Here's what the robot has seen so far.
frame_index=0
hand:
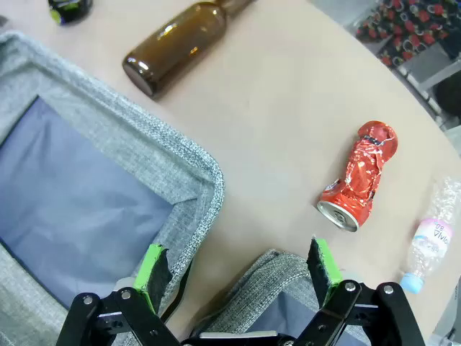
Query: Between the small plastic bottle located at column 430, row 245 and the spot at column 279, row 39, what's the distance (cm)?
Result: 34.1 centimeters
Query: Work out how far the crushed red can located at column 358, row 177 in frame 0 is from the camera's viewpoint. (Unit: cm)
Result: 25.1 centimeters
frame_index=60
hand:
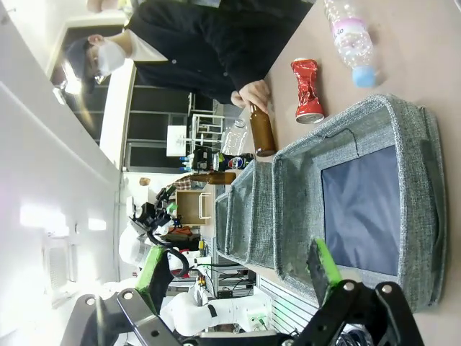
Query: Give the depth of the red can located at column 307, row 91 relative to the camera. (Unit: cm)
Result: 44.4 centimeters
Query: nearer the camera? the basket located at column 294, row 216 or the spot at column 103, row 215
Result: the basket located at column 294, row 216
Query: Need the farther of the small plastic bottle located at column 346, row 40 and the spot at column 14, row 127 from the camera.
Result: the spot at column 14, row 127
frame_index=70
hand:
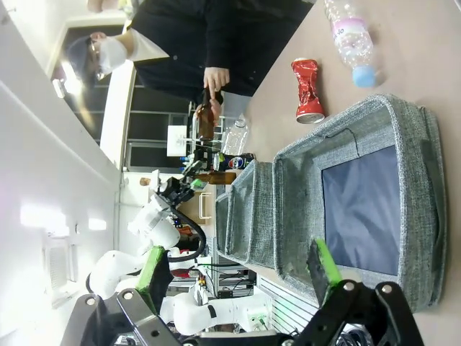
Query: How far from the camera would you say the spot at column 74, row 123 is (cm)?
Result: 303.2 centimeters
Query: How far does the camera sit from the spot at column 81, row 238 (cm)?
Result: 317.3 centimeters
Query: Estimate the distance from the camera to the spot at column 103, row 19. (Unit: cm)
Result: 432.0 centimeters
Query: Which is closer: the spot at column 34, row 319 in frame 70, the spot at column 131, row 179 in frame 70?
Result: the spot at column 34, row 319 in frame 70
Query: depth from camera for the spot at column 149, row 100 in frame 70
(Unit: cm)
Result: 554.3 centimeters
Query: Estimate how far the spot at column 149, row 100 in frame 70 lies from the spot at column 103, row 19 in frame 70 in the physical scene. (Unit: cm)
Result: 214.8 centimeters
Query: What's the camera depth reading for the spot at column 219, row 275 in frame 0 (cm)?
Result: 25.3 centimeters
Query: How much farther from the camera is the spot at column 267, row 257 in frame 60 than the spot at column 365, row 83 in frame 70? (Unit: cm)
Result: 19.1 centimeters
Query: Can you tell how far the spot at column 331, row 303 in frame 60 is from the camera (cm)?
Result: 8.7 centimeters
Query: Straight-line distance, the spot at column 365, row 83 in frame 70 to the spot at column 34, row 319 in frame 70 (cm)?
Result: 291.1 centimeters
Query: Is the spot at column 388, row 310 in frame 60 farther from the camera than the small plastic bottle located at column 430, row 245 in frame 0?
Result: no
